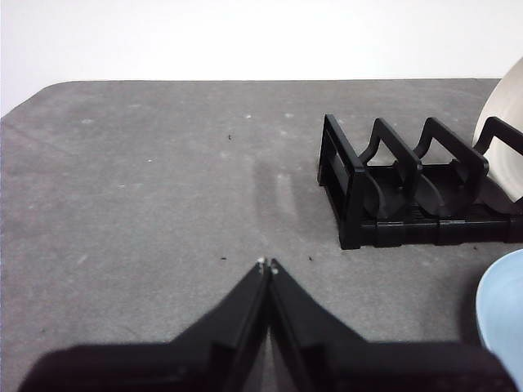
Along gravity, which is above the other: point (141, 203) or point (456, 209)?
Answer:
point (456, 209)
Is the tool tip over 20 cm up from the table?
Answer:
nope
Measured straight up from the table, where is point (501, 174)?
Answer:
3.1 cm
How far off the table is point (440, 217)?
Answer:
2.1 cm
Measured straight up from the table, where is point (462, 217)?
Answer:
2.0 cm
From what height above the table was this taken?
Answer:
21.1 cm
